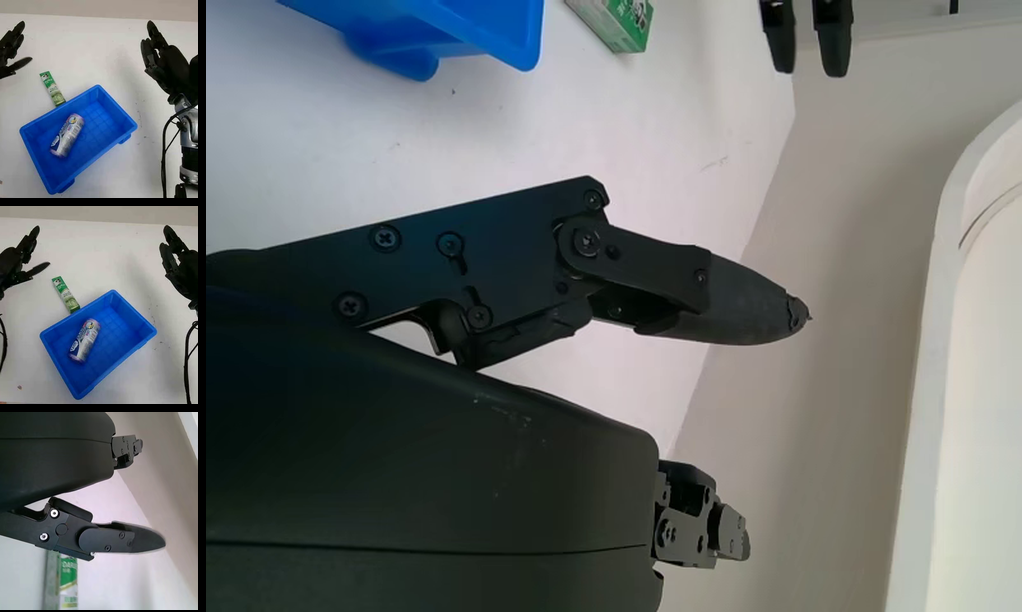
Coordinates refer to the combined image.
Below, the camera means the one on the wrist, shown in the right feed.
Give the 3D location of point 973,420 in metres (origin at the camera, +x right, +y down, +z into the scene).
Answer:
(0.532, 0.172, 0.758)

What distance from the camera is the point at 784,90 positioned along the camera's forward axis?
0.78 m

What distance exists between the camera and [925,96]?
41.35 inches

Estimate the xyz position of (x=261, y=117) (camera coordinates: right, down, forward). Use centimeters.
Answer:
(-14.0, -7.4, 19.2)

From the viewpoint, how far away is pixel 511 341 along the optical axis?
85 mm

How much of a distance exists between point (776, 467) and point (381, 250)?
2.642 ft

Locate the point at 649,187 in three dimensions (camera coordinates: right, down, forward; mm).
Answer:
(24, -111, 460)

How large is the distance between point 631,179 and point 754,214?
1.191 ft

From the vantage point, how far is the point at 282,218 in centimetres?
20.2

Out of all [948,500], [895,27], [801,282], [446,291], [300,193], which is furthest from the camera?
[895,27]

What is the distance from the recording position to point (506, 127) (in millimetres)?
300

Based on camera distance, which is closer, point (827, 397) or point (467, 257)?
point (467, 257)

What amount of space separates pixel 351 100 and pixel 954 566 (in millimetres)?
857

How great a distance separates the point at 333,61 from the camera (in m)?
0.21

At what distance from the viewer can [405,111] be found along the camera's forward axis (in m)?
0.24

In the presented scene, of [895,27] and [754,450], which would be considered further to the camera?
[895,27]

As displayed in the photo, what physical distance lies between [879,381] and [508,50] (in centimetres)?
77.9

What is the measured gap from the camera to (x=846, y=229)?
3.126ft

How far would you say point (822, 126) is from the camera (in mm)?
1103

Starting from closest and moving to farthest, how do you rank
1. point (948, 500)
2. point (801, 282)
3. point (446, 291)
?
point (446, 291), point (948, 500), point (801, 282)

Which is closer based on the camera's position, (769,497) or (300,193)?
(300,193)

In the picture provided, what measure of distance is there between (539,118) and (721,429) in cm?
65.1

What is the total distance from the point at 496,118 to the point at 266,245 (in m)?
0.14
